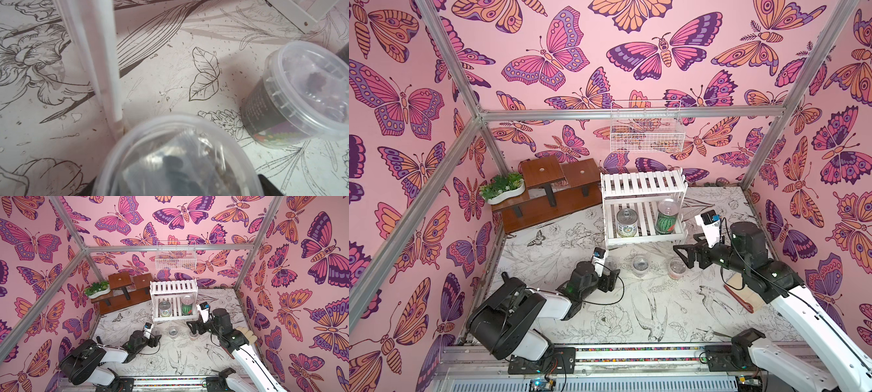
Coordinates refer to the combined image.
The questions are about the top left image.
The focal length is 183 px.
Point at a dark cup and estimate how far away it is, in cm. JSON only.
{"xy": [305, 94], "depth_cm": 12.1}
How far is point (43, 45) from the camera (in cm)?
17.0
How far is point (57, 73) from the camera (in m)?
0.158
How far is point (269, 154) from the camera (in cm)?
15.9
